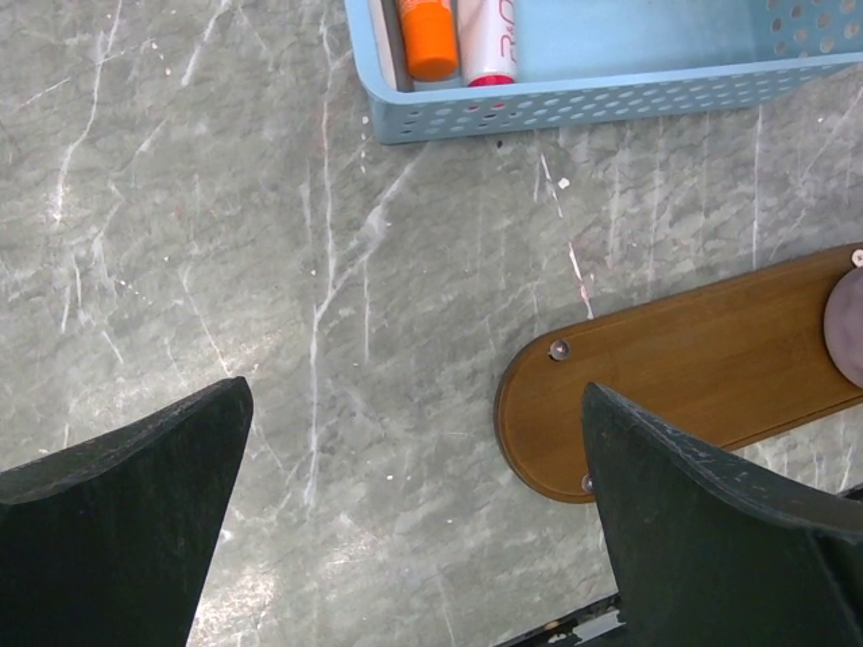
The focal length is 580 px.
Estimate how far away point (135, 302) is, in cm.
31.4
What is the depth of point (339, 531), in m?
0.331
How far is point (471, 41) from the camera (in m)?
0.330
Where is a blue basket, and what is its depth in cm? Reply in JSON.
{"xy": [622, 59], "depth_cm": 37.4}
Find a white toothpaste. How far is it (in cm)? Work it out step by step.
Position in the image: (487, 33)
Edge pixels: (460, 44), (515, 41)
Span in the image = sqrt((515 - 460)**2 + (44 - 41)**2) = 55 px
Real span ~ 3.2 cm
Depth = focal length * real span / span in the image = 580 * 3.2 / 55 = 33.7 cm
